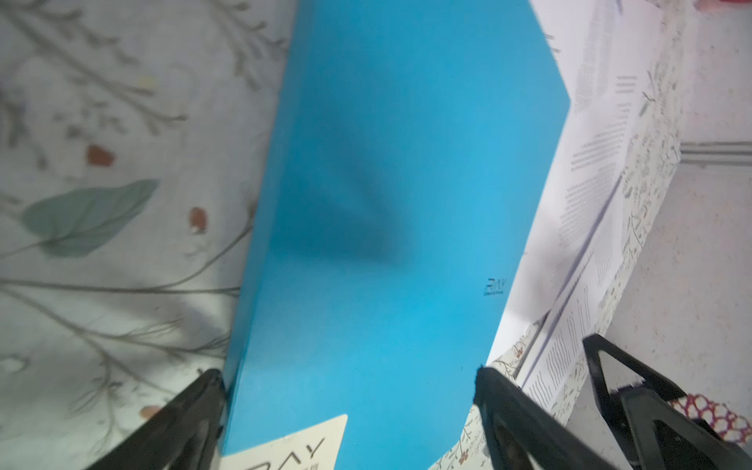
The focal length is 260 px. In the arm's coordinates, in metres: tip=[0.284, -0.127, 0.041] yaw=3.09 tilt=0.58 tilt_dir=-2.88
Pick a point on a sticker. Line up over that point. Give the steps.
Sticker: pixel (306, 449)
Spot straight below the gripper: (305, 322)
Offset right in the picture ≈ -0.006 m
Offset up in the picture ≈ -0.066 m
Picture right, in the arm's axes = (cos(yaw), sin(yaw)) = (cos(3.09), sin(3.09)) = (-0.999, 0.052)
Picture up, in the arm's axes = (-sin(yaw), cos(yaw)) = (-0.052, -0.999)
Move = offset right × picture right + offset up × picture up = -0.006 × (-0.999, 0.052) + (-0.066) × (-0.052, -0.999) = (0.009, 0.066) m
Goal = tip + move = (0.284, -0.127) + (0.009, 0.066) = (0.293, -0.061) m
Length of the move = √(0.009² + 0.066²) = 0.067 m
Lined up to begin with (within 0.02 m)? 0.067 ≥ 0.02, so no
